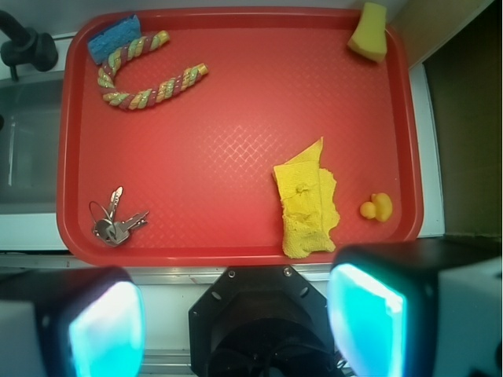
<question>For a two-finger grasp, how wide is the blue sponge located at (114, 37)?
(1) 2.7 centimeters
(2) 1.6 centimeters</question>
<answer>(1)</answer>
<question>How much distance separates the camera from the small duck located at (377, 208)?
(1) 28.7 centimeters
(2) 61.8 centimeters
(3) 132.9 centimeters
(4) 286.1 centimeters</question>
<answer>(1)</answer>
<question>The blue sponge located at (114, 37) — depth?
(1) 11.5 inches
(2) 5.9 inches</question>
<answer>(1)</answer>
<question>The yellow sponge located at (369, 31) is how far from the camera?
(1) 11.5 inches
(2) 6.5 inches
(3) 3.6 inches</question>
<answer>(1)</answer>
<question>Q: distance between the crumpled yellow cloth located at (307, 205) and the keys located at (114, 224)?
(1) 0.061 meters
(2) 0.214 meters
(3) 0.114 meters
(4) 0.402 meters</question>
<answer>(2)</answer>
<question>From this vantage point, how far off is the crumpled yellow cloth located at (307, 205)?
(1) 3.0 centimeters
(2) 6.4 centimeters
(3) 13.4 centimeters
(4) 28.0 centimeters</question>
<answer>(4)</answer>
